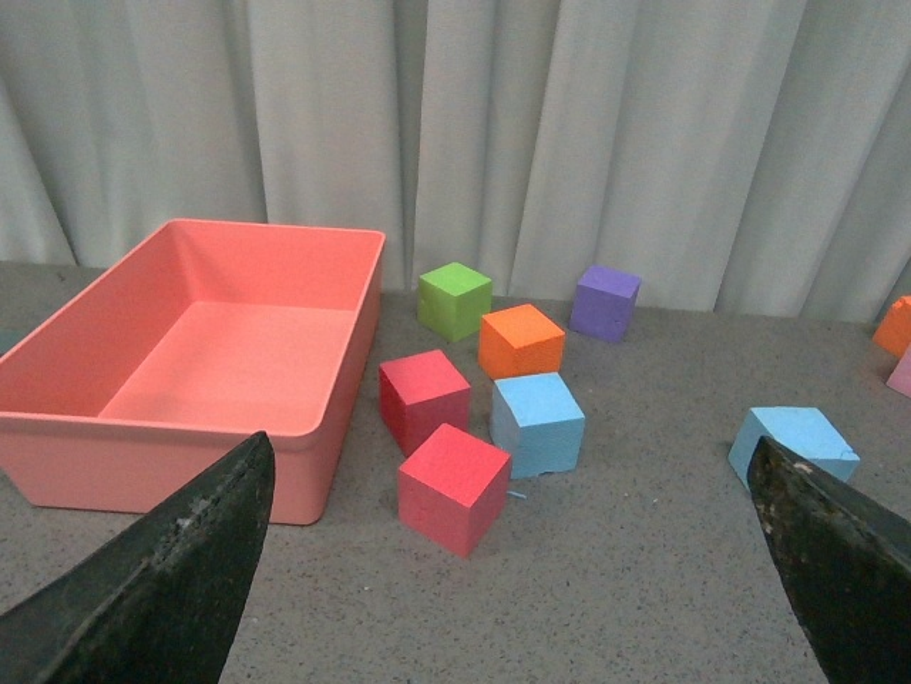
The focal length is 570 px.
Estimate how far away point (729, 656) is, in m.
0.358
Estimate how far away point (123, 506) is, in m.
0.415
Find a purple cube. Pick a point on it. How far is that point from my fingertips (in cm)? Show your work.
Where the fingertips would meet: pixel (512, 453), depth ≈ 10.2 cm
Purple cube: pixel (605, 291), depth ≈ 63.1 cm
Forward = object depth - fingertip depth = 63.1 - 10.2 = 52.9 cm
Right of the fingertips ≈ 15.8 cm
Down from the fingertips ≈ -8.4 cm
Straight-line distance = √(forward² + right² + down²) = √(52.9² + 15.8² + (-8.4)²) = 55.8 cm
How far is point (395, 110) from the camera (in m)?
0.620
